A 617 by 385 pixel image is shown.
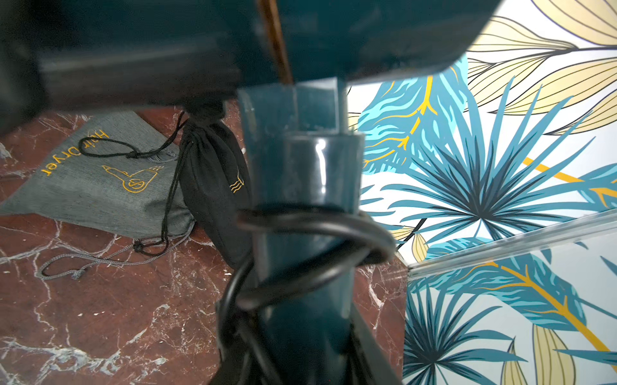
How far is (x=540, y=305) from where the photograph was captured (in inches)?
19.04

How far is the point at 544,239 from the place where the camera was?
55.1 centimetres

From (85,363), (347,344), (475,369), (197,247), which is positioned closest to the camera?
(347,344)

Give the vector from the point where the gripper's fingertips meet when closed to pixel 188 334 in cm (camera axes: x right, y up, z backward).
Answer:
(-17.5, -15.7, -23.5)

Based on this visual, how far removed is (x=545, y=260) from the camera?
0.534 meters

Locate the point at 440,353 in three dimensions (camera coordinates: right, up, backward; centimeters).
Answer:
(36.1, -40.3, -56.8)

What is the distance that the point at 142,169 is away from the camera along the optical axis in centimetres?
32.6

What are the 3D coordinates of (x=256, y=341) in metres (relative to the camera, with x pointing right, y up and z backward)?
(-0.015, -0.045, -0.068)

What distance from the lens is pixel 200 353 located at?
329 millimetres

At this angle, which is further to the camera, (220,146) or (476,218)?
(476,218)

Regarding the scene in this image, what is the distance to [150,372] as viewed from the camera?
0.950ft

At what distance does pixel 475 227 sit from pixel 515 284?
15.0 cm

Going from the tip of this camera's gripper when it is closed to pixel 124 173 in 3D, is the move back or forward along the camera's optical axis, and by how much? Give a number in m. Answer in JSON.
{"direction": "forward", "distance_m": 0.208}

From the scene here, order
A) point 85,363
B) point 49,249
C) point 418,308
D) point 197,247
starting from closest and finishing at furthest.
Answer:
1. point 85,363
2. point 49,249
3. point 197,247
4. point 418,308

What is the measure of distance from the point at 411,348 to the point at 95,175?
2.688 feet

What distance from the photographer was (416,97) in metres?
0.515

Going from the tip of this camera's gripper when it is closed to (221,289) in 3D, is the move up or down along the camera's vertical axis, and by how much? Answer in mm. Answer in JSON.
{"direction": "down", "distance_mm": 114}

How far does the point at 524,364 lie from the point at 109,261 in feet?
2.553

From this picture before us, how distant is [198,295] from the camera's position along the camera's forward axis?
1.179 ft

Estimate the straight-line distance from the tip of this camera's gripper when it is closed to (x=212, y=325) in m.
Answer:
0.337

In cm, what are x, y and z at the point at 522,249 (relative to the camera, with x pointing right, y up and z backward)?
(58.8, -15.2, -58.0)

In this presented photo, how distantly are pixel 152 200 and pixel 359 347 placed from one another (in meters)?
0.326

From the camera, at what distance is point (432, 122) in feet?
1.746

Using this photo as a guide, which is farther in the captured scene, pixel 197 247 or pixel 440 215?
pixel 440 215

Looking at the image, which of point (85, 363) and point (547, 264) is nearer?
point (85, 363)

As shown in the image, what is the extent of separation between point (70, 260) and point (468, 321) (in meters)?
0.831

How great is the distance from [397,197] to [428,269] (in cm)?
28.5
